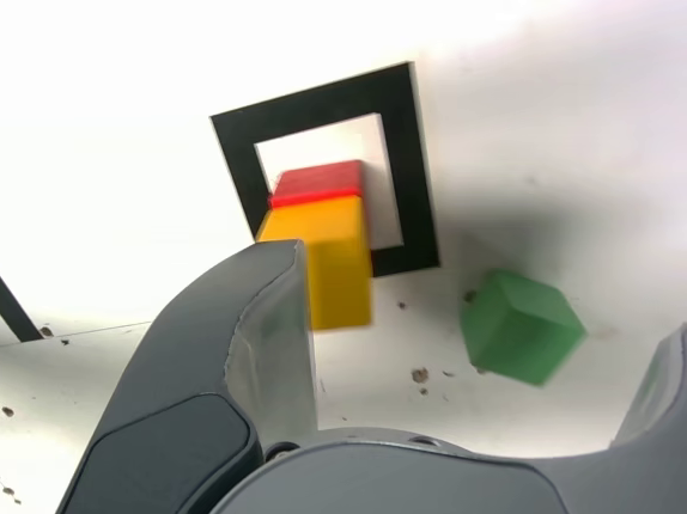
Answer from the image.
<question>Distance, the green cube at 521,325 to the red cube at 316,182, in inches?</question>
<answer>4.7 inches</answer>
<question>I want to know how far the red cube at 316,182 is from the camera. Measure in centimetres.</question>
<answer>21.2 centimetres</answer>
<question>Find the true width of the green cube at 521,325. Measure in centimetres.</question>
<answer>6.1 centimetres</answer>
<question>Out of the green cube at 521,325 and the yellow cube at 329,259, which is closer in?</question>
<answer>the yellow cube</answer>
